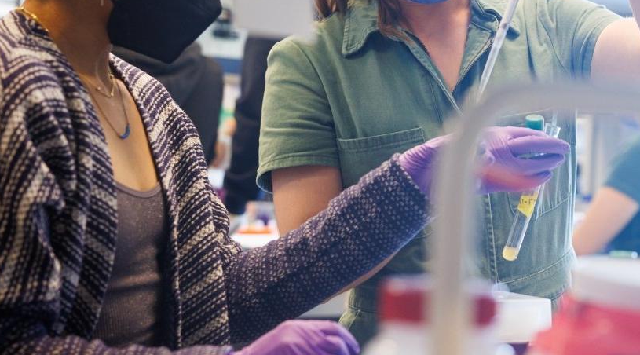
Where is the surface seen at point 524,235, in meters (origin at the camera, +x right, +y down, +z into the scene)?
(0.31, 0.09, 1.45)

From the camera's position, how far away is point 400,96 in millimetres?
1501

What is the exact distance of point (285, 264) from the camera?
134cm

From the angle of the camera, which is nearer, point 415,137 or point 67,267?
point 67,267

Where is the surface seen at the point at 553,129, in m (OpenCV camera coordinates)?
(0.34, -0.07, 1.41)

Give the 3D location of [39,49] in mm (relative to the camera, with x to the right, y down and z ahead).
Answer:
(-343, -157, 1183)

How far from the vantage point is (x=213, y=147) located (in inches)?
144

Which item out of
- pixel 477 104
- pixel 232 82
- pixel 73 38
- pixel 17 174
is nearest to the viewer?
pixel 477 104

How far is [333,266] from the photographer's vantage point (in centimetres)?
131

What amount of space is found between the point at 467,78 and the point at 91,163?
25.2 inches

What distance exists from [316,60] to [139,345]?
569 millimetres

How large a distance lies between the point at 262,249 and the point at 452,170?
0.93 m

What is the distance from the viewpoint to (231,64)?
14.8ft

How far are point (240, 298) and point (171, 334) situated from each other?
0.12 m

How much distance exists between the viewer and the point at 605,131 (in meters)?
5.04

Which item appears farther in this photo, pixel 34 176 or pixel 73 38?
pixel 73 38

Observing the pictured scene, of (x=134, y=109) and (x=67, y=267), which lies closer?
(x=67, y=267)

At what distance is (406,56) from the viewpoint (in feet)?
4.97

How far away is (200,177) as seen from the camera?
141 centimetres

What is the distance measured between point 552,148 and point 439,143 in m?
0.15

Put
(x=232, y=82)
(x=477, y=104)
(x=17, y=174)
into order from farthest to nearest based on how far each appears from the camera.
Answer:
(x=232, y=82) → (x=17, y=174) → (x=477, y=104)

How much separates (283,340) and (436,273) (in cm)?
58

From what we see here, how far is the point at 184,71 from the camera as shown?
3222 mm
